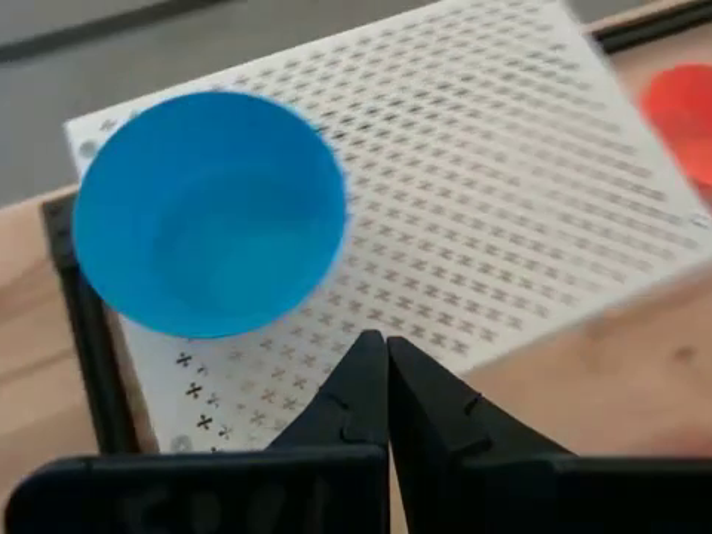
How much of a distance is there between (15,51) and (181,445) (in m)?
1.716

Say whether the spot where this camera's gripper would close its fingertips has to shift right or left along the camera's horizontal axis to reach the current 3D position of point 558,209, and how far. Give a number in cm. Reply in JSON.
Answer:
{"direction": "right", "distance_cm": 10.4}

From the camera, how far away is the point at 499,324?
0.811ft

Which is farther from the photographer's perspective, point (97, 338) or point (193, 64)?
point (193, 64)

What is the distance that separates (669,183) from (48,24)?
1797 mm

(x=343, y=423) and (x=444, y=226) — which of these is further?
(x=444, y=226)

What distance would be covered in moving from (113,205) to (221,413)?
0.360 ft

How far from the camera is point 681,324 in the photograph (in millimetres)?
395

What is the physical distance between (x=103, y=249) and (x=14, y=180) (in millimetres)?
1389

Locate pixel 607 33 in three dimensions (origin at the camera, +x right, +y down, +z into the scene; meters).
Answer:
(0.244, -0.227, 0.470)

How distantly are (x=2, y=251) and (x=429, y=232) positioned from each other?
1.146ft

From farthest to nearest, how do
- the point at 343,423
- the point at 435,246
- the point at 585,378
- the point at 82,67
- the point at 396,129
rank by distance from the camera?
the point at 82,67 > the point at 585,378 > the point at 396,129 > the point at 435,246 > the point at 343,423

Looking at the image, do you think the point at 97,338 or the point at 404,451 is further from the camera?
the point at 97,338

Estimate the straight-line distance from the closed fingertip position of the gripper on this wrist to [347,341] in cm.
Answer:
13.3

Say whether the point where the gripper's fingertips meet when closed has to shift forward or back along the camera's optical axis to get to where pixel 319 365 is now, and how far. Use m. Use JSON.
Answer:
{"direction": "forward", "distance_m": 0.127}

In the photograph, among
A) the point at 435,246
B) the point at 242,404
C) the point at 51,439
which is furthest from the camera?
the point at 51,439

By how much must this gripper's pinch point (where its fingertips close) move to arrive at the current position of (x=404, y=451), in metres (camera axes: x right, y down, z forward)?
(0.000, 0.012, -0.026)

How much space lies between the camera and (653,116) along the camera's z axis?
44.9cm

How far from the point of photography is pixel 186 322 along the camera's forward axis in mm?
213

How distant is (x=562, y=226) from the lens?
26.6cm

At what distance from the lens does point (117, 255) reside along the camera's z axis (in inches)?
8.58

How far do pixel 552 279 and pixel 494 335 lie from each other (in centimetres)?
4.6

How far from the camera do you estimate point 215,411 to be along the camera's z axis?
227 millimetres

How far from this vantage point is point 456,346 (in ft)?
0.796

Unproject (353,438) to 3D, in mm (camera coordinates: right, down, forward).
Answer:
(0, 22, 62)

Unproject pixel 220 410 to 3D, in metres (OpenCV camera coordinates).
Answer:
(-0.065, 0.068, 0.227)

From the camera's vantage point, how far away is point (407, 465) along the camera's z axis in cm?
8.2
